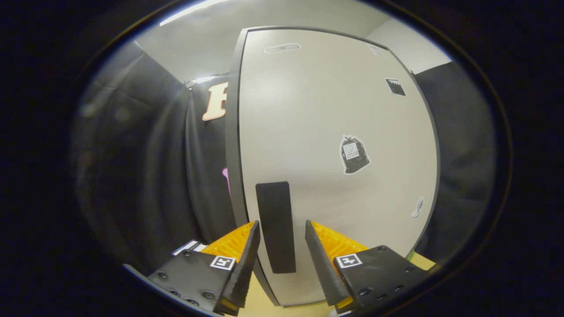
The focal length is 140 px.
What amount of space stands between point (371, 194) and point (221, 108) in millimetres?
866

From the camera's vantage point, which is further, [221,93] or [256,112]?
[221,93]

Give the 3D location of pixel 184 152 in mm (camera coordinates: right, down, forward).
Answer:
(-597, -79, 700)

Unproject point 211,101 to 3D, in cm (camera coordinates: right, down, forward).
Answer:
(-46.9, -45.0, 74.0)

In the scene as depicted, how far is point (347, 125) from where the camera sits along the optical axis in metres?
0.149

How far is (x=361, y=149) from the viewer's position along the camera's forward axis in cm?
14.9

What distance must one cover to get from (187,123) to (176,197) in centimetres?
51.0

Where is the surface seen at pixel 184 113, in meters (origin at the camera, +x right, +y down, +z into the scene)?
(-0.654, -0.377, 0.709)

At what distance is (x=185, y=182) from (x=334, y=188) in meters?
0.829

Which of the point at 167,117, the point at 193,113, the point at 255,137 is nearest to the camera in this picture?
the point at 255,137

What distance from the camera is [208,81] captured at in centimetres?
78.4

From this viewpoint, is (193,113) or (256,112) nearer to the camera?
(256,112)

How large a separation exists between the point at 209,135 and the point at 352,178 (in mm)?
794

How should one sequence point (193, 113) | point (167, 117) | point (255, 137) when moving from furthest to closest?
point (193, 113), point (167, 117), point (255, 137)

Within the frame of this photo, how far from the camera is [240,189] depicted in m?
0.138

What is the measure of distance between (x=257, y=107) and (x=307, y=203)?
127 mm

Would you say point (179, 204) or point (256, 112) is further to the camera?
point (179, 204)

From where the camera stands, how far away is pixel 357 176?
0.482ft

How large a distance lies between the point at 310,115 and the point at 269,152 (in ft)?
0.213

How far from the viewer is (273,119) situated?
0.473 ft

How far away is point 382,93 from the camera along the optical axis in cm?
15.3

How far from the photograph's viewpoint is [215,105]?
0.736 meters

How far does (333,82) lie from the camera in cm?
15.0
